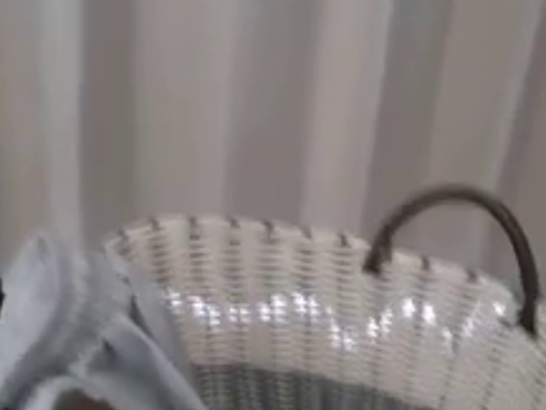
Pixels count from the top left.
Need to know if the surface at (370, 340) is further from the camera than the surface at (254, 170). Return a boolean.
false

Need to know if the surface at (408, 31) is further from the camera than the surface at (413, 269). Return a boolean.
true

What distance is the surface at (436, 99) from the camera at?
1.27 m

